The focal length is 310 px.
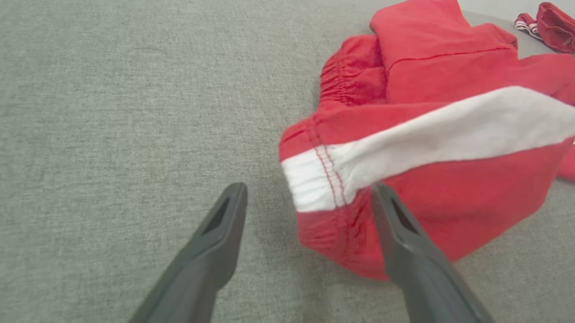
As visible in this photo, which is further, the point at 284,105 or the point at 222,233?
the point at 284,105

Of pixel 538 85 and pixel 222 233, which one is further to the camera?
pixel 538 85

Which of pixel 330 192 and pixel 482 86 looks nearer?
pixel 330 192

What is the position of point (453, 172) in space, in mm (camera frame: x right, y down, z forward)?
(65, 5, 119)

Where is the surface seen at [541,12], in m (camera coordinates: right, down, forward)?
(0.366, -0.216, 0.420)

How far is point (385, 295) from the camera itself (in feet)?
0.412

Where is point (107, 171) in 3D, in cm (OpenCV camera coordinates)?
(-7.5, 0.4, 13.1)

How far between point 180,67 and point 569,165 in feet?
0.870

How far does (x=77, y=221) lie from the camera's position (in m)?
0.116

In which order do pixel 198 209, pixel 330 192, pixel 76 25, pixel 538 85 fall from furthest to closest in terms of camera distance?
1. pixel 76 25
2. pixel 538 85
3. pixel 198 209
4. pixel 330 192

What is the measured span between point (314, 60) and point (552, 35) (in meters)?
0.419

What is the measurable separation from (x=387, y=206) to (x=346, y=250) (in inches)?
1.04

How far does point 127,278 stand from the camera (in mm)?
108

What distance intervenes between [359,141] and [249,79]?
103mm

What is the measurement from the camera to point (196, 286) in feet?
0.226

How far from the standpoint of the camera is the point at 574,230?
0.177m

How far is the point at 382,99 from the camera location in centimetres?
16.4

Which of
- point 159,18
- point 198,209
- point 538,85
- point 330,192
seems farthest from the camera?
point 159,18

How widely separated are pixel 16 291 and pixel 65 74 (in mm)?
110

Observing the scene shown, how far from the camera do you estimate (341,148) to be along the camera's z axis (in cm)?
10.2

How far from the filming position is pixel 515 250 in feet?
0.517

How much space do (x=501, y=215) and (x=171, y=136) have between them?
15.3cm

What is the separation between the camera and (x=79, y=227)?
0.115m
